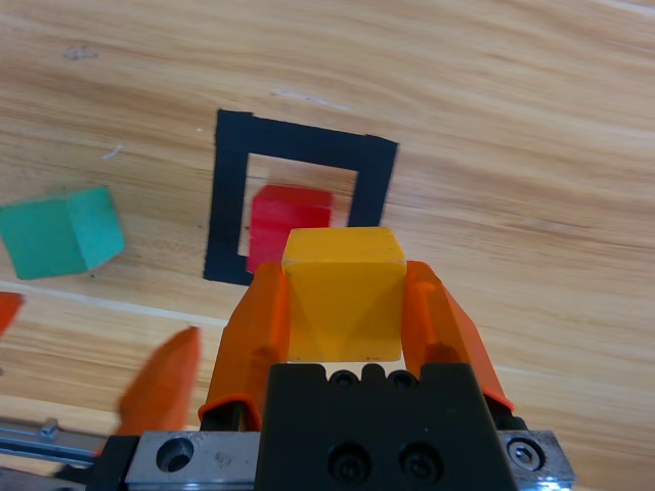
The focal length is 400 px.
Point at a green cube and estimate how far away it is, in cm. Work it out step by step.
Location: (59, 232)
Opposite edges: (54, 197), (69, 274)
Size in the image = √((69 - 54)² + (274 - 197)²) = 78 px
Physical size ≈ 4.1 cm
Distance from the camera = focal length × physical size / size in the image = 400 × 4.1 / 78 = 21.0 cm
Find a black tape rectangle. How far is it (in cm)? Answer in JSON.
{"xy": [226, 194], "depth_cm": 23.6}
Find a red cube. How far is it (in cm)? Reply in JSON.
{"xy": [290, 218], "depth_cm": 20.6}
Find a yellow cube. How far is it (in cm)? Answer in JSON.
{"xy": [342, 291], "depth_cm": 13.6}
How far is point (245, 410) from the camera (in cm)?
8.9
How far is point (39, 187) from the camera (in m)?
0.237
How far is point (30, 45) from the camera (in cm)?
21.2
